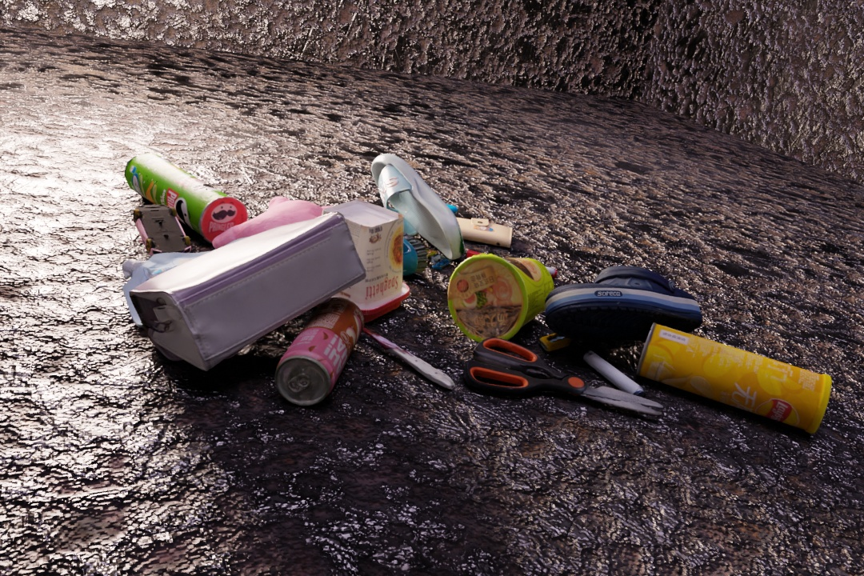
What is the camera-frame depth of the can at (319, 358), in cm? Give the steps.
Opposite edges: (344, 299), (292, 404)
Actual size across the line of sight ≈ 12.3 cm
Size in the image = √((344 - 292)² + (404 - 299)²) = 117 px
Focal length ≈ 730 px
Depth = focal length × actual size / size in the image = 730 × 12.3 / 117 = 76.7 cm
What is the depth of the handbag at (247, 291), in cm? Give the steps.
Opposite edges: (147, 336), (353, 242)
Actual size across the line of sight ≈ 23.8 cm
Size in the image = √((353 - 147)² + (336 - 242)²) = 226 px
Depth = focal length × actual size / size in the image = 730 × 23.8 / 226 = 76.9 cm
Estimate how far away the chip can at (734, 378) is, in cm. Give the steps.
Opposite edges: (644, 344), (827, 405)
Actual size across the line of sight ≈ 23.0 cm
Size in the image = √((827 - 644)² + (405 - 344)²) = 193 px
Depth = focal length × actual size / size in the image = 730 × 23.0 / 193 = 87.0 cm
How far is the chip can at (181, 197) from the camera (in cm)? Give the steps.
Opposite edges: (131, 158), (232, 227)
Actual size across the line of sight ≈ 18.0 cm
Size in the image = √((232 - 131)² + (227 - 158)²) = 122 px
Depth = focal length × actual size / size in the image = 730 × 18.0 / 122 = 107.7 cm
